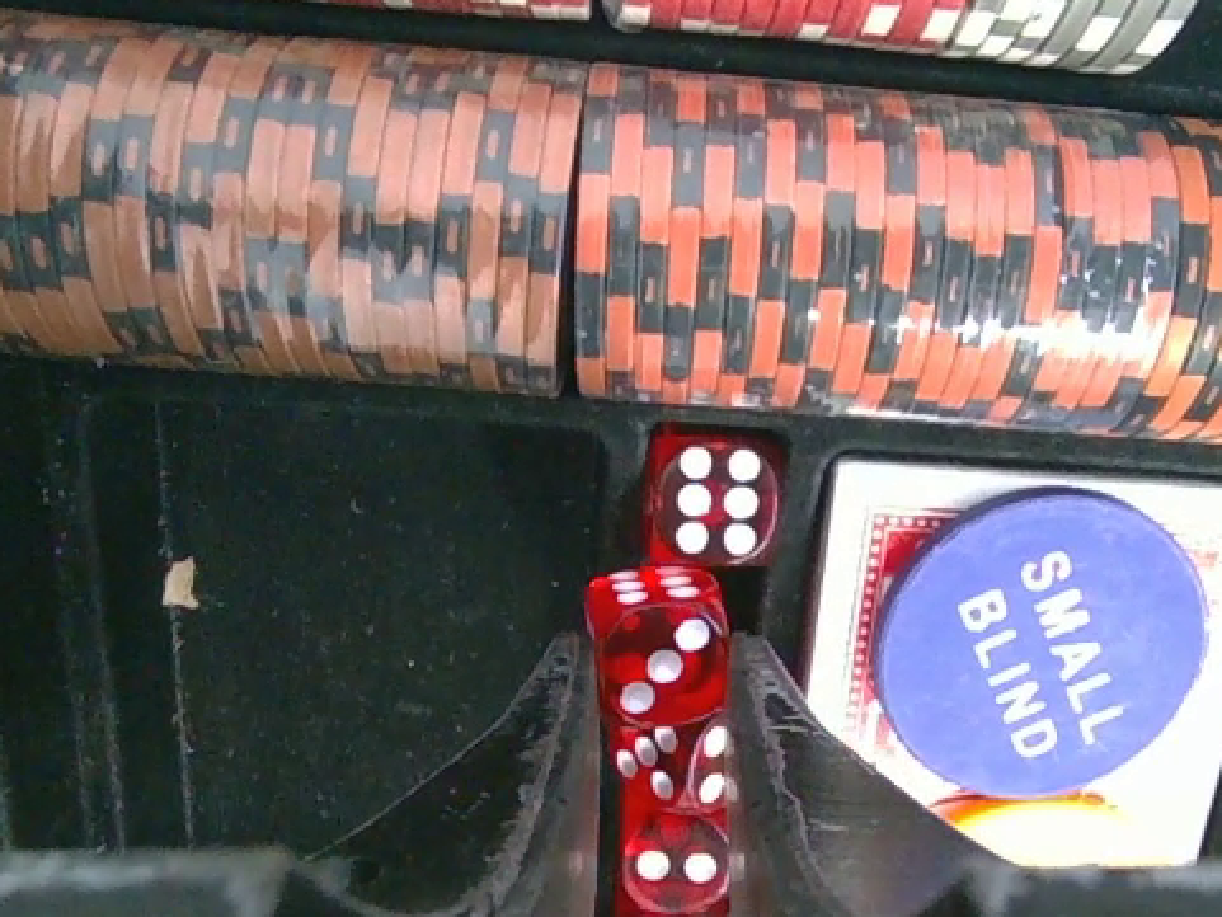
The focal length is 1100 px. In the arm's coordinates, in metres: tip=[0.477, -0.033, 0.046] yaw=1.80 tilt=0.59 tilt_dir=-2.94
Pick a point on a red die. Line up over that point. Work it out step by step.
Red die: pixel (656, 618)
Spot straight below the gripper: (664, 647)
Error right in the picture ≈ -0.001 m
Error up in the picture ≈ 0.004 m
Picture right, in the arm's axes = (cos(yaw), sin(yaw)) = (cos(1.80), sin(1.80)) = (-0.227, 0.974)
Picture up, in the arm's axes = (-sin(yaw), cos(yaw)) = (-0.974, -0.227)
Move = error right × picture right + error up × picture up = -0.001 × (-0.227, 0.974) + 0.004 × (-0.974, -0.227) = (-0.004, -0.002) m
Target = tip + move = (0.477, -0.033) + (-0.004, -0.002) = (0.473, -0.035) m
Length of the move = √((-0.004)² + (-0.002)²) = 0.004 m
Lined up before the move (within 0.02 m)? 0.004 < 0.02, so yes
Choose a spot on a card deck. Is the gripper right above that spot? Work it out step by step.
Card deck: pixel (857, 547)
Spot straight below the gripper: (664, 647)
Error right in the picture ≈ 0.027 m
Error up in the picture ≈ 0.013 m
Picture right, in the arm's axes = (cos(yaw), sin(yaw)) = (cos(1.80), sin(1.80)) = (-0.227, 0.974)
Picture up, in the arm's axes = (-sin(yaw), cos(yaw)) = (-0.974, -0.227)
Move = error right × picture right + error up × picture up = 0.027 × (-0.227, 0.974) + 0.013 × (-0.974, -0.227) = (-0.019, 0.023) m
Target = tip + move = (0.477, -0.033) + (-0.019, 0.023) = (0.458, -0.010) m
Length of the move = √((-0.019)² + 0.023²) = 0.030 m
Lined up (within 0.02 m)? 0.030 ≥ 0.02, so no
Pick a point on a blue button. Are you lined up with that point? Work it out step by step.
Blue button: pixel (1035, 643)
Spot straight below the gripper: (664, 647)
Error right in the picture ≈ 0.052 m
Error up in the picture ≈ -0.001 m
Picture right, in the arm's axes = (cos(yaw), sin(yaw)) = (cos(1.80), sin(1.80)) = (-0.227, 0.974)
Picture up, in the arm's axes = (-sin(yaw), cos(yaw)) = (-0.974, -0.227)
Move = error right × picture right + error up × picture up = 0.052 × (-0.227, 0.974) + (-0.001) × (-0.974, -0.227) = (-0.011, 0.051) m
Target = tip + move = (0.477, -0.033) + (-0.011, 0.051) = (0.466, 0.018) m
Length of the move = √((-0.011)² + 0.051²) = 0.052 m
Lined up (within 0.02 m)? 0.052 ≥ 0.02, so no
